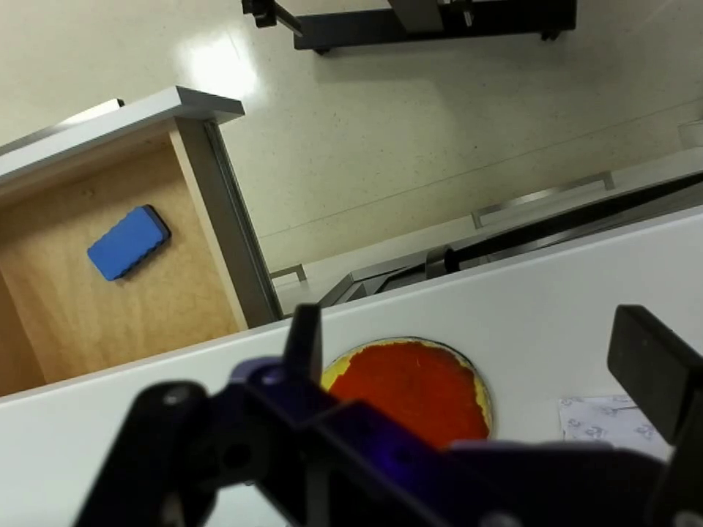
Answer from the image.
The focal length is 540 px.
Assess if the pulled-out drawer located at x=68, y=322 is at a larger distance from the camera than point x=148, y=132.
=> Yes
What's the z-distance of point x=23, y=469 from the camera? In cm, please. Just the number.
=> 63.1
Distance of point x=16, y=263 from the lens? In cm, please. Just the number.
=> 77.9
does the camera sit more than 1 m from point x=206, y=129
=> No
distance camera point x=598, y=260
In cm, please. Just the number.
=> 44.7
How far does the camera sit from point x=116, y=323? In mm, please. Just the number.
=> 758
